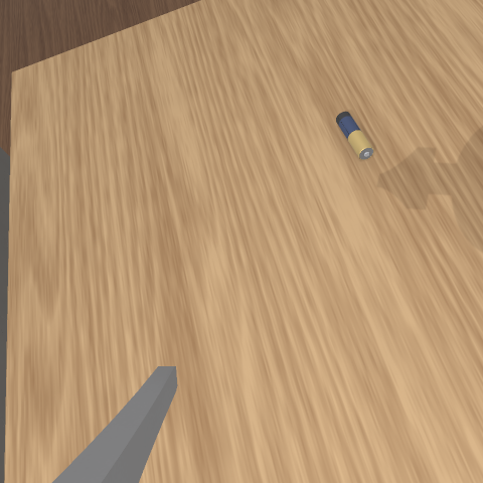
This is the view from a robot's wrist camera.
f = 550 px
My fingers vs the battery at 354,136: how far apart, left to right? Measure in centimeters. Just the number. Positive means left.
-2.3
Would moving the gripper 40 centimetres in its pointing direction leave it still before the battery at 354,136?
no
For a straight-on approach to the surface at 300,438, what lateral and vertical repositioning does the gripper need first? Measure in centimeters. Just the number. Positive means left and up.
[2.0, -13.8]
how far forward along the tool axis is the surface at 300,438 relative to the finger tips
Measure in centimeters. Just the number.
16.7
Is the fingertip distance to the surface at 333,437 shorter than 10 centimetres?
no
